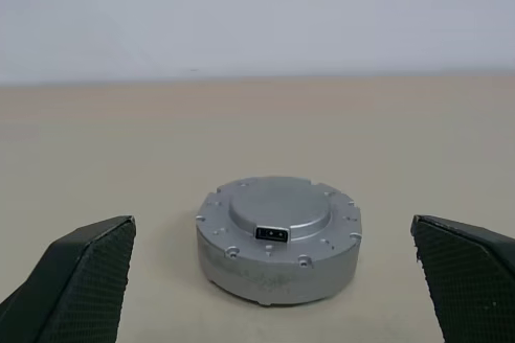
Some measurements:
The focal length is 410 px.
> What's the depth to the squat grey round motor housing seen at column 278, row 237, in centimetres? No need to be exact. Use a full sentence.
From the lens, the squat grey round motor housing seen at column 278, row 237 is about 20 centimetres away.
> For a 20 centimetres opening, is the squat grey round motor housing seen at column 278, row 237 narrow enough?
yes
